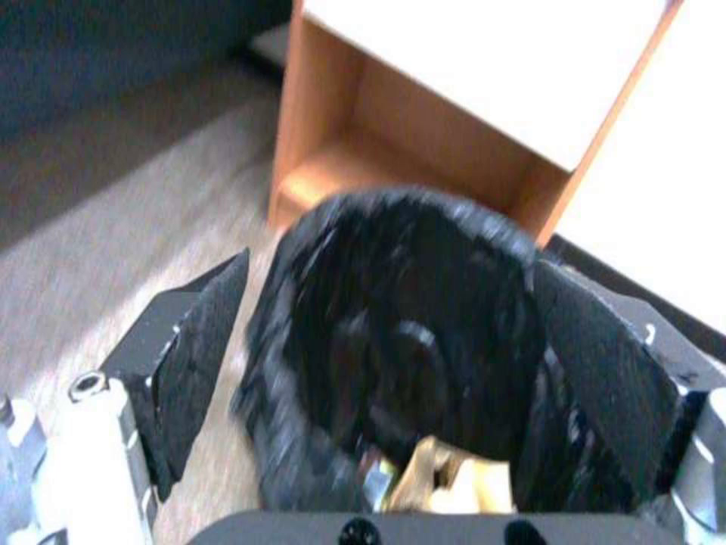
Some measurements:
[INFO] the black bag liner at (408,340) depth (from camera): 36cm
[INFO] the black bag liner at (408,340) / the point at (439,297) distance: 5cm
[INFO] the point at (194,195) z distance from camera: 62cm
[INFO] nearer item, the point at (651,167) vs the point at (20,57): The point at (20,57)
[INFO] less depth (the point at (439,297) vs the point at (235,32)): The point at (439,297)
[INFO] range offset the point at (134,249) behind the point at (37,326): 10cm
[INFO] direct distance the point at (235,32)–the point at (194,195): 21cm
